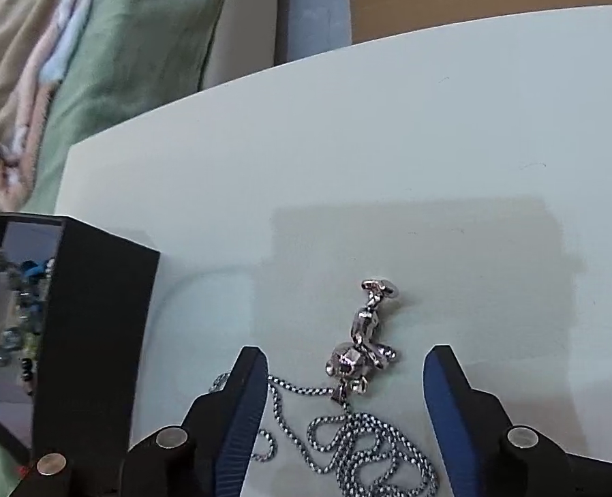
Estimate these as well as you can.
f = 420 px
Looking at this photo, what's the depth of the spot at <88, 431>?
approx. 6.3 inches
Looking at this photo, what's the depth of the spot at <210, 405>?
approx. 3.6 inches
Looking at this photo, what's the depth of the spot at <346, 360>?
approx. 5.8 inches
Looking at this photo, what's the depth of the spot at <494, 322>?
approx. 5.1 inches
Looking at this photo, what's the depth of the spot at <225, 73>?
approx. 20.4 inches
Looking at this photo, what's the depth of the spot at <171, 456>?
approx. 2.8 inches
